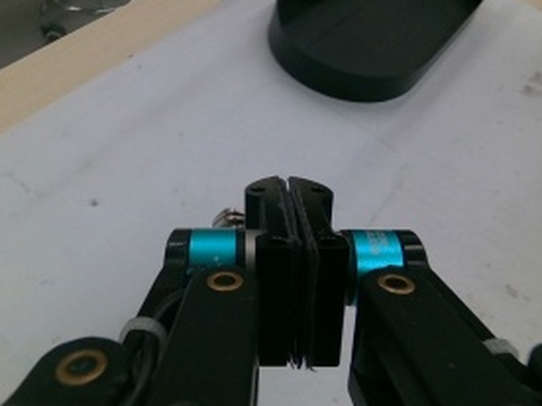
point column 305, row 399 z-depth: 23.5 centimetres.
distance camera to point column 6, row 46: 119.5 centimetres.
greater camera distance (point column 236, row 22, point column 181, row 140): Point column 236, row 22.
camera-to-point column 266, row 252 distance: 8.1 centimetres.
